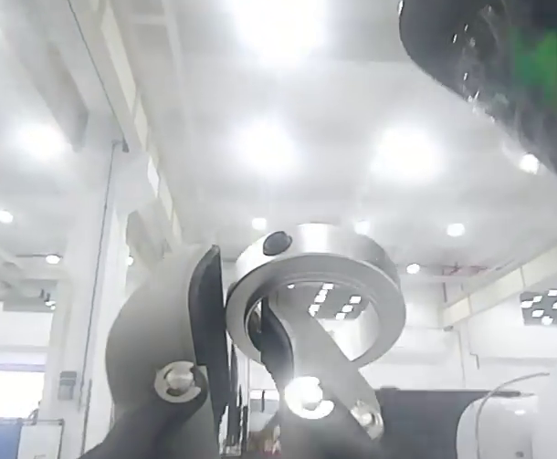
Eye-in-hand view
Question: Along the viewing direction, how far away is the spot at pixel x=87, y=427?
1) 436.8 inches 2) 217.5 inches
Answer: 2) 217.5 inches

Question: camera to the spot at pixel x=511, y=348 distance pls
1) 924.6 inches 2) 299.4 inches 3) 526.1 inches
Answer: 2) 299.4 inches

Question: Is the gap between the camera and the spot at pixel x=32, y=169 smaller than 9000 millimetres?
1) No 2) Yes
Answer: 2) Yes

